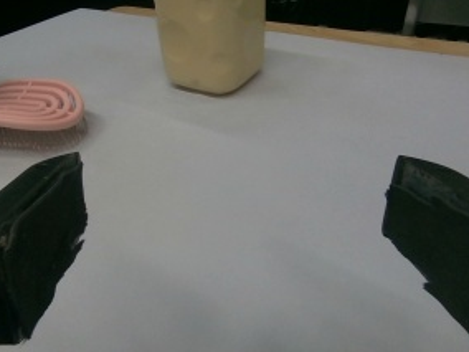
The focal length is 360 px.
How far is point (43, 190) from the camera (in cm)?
7.3
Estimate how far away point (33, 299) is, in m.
0.07
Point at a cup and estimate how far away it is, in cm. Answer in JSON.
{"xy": [208, 20], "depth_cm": 29.1}
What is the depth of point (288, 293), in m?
0.17
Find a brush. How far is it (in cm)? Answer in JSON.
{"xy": [17, 111], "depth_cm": 29.0}
